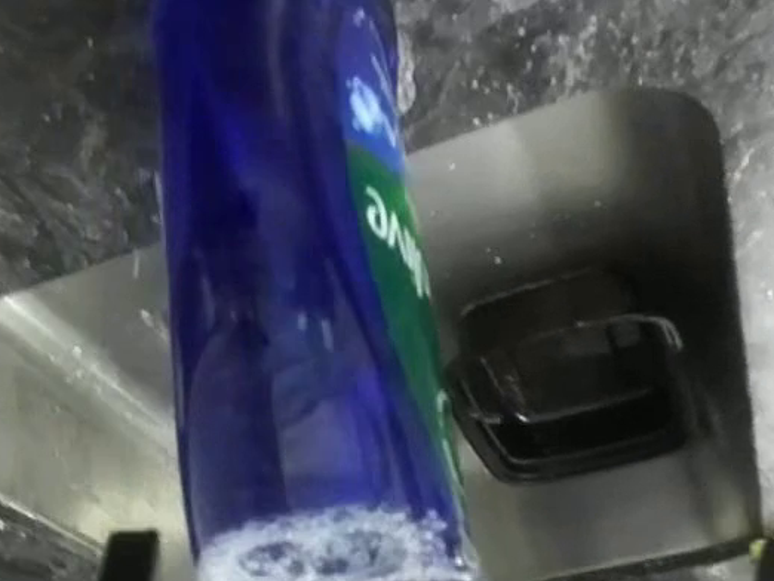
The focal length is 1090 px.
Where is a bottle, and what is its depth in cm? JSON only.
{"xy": [276, 303], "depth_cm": 21.1}
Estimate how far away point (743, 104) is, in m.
0.36
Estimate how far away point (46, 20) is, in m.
0.30
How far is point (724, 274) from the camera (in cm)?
45.5
